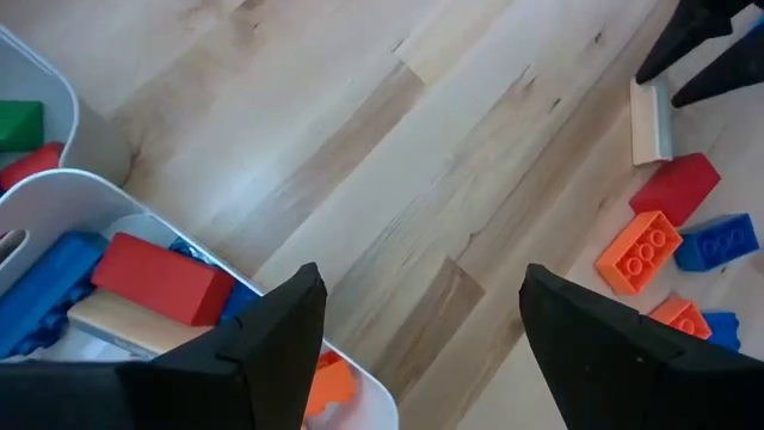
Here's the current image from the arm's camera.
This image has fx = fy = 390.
Query: When the red block at pixel (161, 277) is spotted before the green block at pixel (18, 123) during a straight side-to-side glance across the photo, toward which side, right or left, is the glance moving?
Result: left
Query: To drag a cursor across this photo from the red block at pixel (161, 277) to the green block at pixel (18, 123), which way would you move the mouse, left or right?
Result: left
Query: After turning the picture upside down, would the green block at pixel (18, 123) end up nearer the top edge than the red block at pixel (161, 277)?
Result: no
Query: If the photo is trimmed a little at a time from the bottom, which of the red block at pixel (161, 277) or the green block at pixel (18, 123) gets cut off first?
Result: the red block
